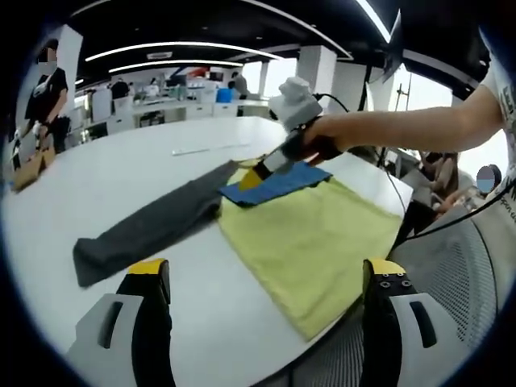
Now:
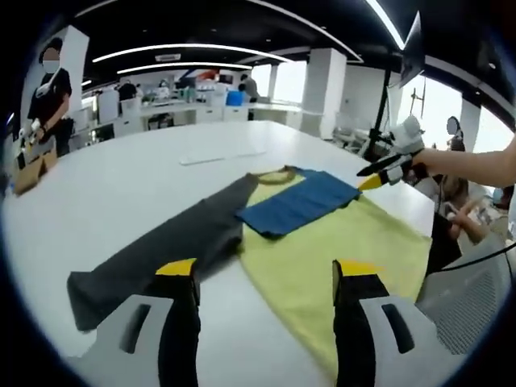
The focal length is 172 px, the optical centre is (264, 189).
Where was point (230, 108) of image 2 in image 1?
[220, 105]
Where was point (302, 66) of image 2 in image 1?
[293, 63]
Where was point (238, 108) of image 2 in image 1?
[227, 105]
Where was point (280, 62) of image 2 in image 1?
[271, 59]
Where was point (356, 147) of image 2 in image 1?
hidden
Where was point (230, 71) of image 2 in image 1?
[220, 68]
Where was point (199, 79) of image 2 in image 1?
[190, 77]
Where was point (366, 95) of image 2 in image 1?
[355, 91]
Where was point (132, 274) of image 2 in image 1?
[129, 237]
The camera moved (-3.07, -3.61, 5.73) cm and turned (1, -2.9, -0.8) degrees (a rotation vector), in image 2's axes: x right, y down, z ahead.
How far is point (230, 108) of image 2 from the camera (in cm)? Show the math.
Match in image 1: (220, 105)
Lens distortion: too large to triangulate
Estimated depth ≈ 225.6 cm
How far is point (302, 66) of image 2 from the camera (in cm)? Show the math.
Match in image 1: (293, 63)
Lens distortion: too large to triangulate
Estimated depth ≈ 412.0 cm
